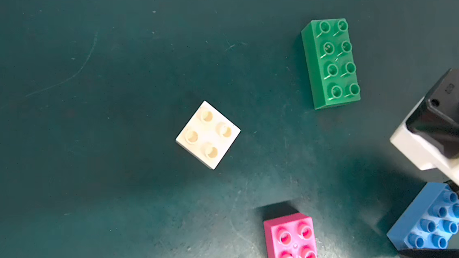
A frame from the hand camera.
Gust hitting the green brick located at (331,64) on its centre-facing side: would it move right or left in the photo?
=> right
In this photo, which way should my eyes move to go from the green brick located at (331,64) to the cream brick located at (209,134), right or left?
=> left
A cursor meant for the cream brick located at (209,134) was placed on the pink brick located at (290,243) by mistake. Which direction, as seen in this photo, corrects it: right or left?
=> left
